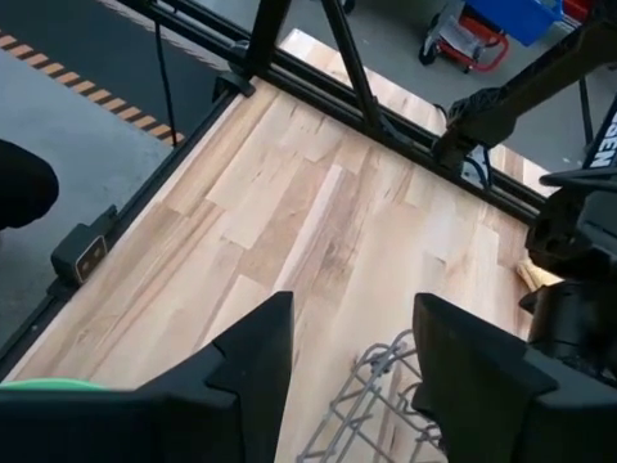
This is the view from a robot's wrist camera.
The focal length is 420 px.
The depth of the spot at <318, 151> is 66.7 centimeters.
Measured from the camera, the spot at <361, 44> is 240.5 centimeters away.
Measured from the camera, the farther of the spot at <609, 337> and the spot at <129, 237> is the spot at <129, 237>.
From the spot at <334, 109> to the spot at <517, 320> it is 44.8 centimeters.
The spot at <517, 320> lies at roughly 61.5 centimeters from the camera.
